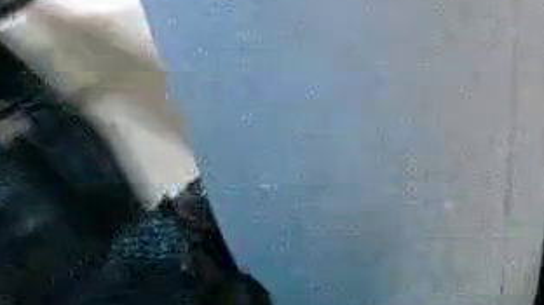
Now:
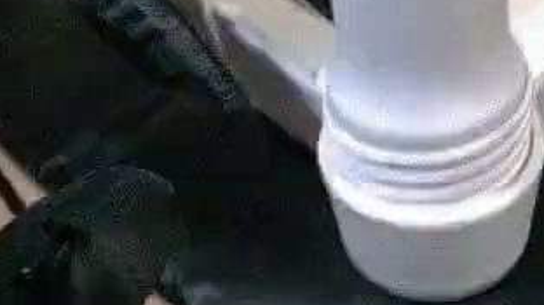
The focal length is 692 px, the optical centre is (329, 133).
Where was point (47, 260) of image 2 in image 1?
on the gripper
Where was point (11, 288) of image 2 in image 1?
on the gripper
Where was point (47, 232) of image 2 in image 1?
on the gripper
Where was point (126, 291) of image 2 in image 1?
on the gripper
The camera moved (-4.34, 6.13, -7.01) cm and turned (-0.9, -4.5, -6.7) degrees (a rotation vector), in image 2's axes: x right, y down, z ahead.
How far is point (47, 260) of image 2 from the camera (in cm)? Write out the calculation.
Match in image 1: it moves with the camera, so can't triangulate
Estimated depth ≈ 7.2 cm
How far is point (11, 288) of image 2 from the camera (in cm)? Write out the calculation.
Match in image 1: it moves with the camera, so can't triangulate
Estimated depth ≈ 6.8 cm
